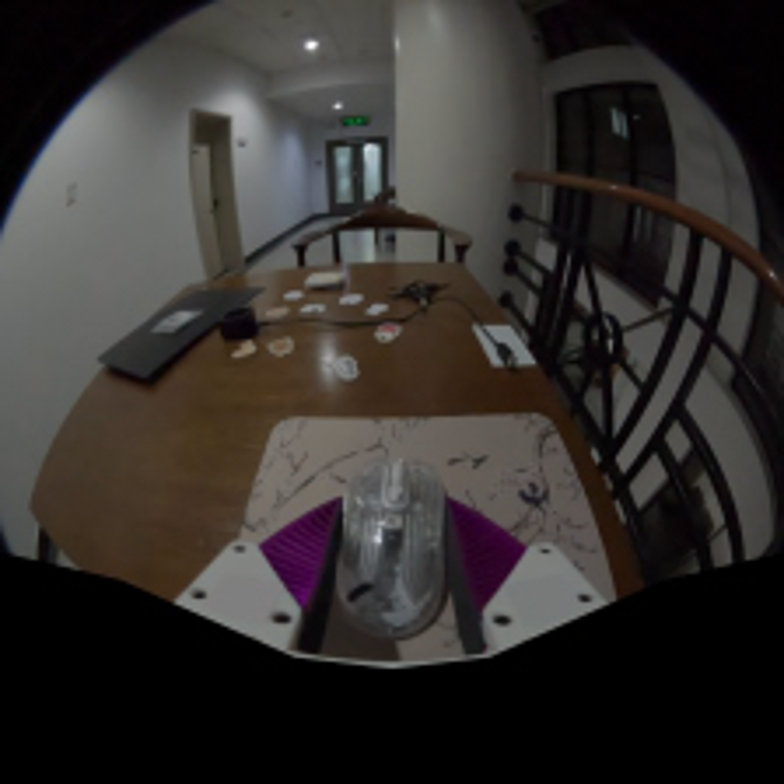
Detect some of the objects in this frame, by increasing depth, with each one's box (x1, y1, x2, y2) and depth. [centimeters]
1. beige mouse pad: [242, 413, 616, 658]; 22.8 cm
2. small sticker: [326, 357, 360, 382]; 34.5 cm
3. black cable: [434, 298, 518, 371]; 34.8 cm
4. small sticker: [266, 336, 294, 357]; 37.9 cm
5. small sticker: [231, 340, 256, 360]; 38.2 cm
6. black laptop: [98, 287, 262, 382]; 38.8 cm
7. white notepad: [472, 326, 536, 368]; 40.4 cm
8. small sticker: [374, 322, 402, 343]; 40.7 cm
9. small sticker: [150, 312, 203, 332]; 44.9 cm
10. wooden chair: [290, 203, 472, 266]; 119.0 cm

